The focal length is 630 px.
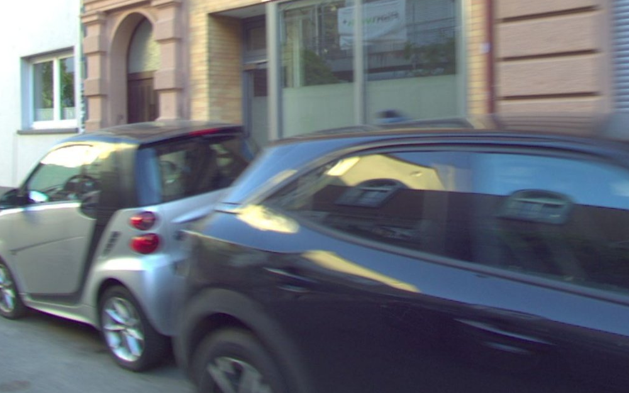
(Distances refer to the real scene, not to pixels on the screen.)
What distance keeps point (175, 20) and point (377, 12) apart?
4756 mm

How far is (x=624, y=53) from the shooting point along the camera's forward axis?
4982 millimetres

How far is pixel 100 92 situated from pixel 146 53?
3.31 feet

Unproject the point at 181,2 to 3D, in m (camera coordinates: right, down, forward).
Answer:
(-1.82, -2.58, 8.40)

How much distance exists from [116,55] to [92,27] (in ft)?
2.03

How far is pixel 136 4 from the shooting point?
9100 mm

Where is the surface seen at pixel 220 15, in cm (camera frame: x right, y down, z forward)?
(-129, -241, 840)

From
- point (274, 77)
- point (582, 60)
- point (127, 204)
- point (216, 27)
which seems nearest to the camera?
point (582, 60)

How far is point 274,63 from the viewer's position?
7.51 meters

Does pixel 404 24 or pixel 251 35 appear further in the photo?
pixel 404 24

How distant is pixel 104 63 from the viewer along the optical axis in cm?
986

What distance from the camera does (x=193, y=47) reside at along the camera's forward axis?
8.53m

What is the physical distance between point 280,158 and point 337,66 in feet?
29.5

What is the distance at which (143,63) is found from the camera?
10.1 metres

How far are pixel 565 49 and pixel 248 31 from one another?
15.9ft

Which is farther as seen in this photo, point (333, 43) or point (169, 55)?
point (333, 43)

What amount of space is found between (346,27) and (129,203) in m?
7.25

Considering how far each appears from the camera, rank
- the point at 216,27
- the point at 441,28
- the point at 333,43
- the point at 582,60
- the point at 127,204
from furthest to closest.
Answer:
the point at 441,28 > the point at 333,43 > the point at 216,27 > the point at 127,204 > the point at 582,60

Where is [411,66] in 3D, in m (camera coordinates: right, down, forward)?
(2.01, -2.62, 12.78)

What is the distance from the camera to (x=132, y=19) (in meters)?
9.51

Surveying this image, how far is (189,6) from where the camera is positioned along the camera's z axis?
8444mm

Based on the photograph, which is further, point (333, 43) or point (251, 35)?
point (333, 43)

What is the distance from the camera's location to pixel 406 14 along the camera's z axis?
1231 centimetres
